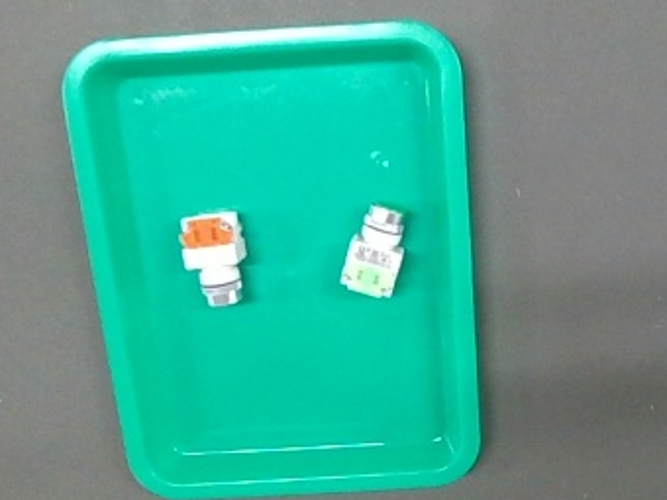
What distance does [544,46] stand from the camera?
51.5 centimetres

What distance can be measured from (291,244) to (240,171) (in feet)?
0.204

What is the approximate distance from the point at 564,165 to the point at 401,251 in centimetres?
13.1

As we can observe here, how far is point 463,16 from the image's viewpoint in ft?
1.704

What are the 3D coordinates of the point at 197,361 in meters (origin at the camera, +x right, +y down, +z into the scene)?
(-0.101, 0.086, 0.590)

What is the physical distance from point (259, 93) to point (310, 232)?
0.336ft

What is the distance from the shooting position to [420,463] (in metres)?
0.561

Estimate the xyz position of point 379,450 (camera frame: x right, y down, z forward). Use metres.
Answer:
(0.036, 0.155, 0.579)

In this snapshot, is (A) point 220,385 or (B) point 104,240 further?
(A) point 220,385

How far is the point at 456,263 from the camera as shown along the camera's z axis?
1.712 ft

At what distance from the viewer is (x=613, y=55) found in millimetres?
510

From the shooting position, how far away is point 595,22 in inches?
19.99

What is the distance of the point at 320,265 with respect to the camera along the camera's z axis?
564 millimetres

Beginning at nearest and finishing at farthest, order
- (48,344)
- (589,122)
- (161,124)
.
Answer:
(589,122)
(161,124)
(48,344)

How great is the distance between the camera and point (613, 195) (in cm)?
52.7

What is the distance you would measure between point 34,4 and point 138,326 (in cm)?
23.0

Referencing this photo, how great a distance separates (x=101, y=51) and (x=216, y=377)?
0.242 meters

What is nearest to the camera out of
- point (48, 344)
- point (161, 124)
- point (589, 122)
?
point (589, 122)

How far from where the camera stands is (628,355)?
0.547 metres

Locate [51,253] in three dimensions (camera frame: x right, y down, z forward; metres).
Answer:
(-0.203, 0.004, 0.589)

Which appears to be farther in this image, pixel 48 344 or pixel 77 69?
pixel 48 344

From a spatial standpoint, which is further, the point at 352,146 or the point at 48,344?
the point at 48,344

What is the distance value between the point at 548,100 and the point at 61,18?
337 mm
